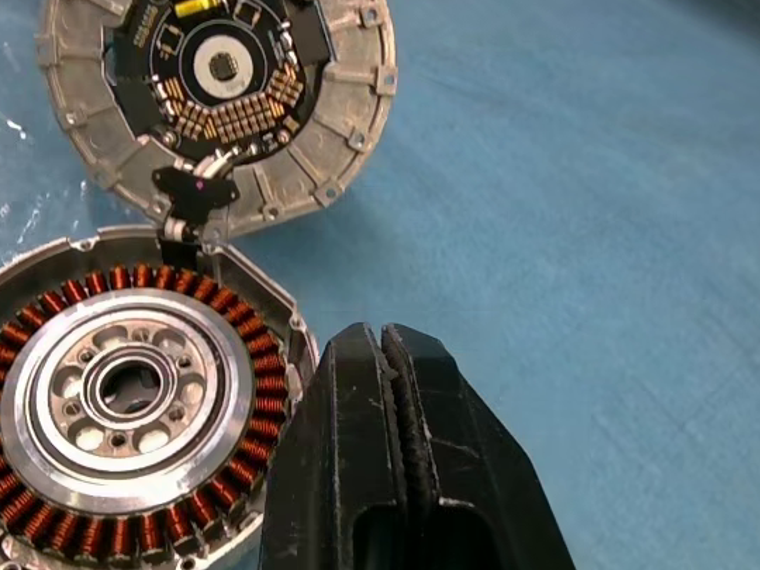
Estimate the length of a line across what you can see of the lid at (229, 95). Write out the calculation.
Physical size: about 9.2 cm
Edges: (51, 95), (391, 95)
Size in the image = 391 - 51 = 340 px
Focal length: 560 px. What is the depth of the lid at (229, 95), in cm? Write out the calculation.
Depth = focal length * physical size / size in the image = 560 * 9.2 / 340 = 15.2 cm
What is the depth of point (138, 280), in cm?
15.7
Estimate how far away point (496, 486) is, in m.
0.062
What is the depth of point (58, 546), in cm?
11.7
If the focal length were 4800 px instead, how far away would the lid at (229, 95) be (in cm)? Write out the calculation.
Depth = focal length * physical size / size in the image = 4800 * 9.2 / 340 = 129.9 cm
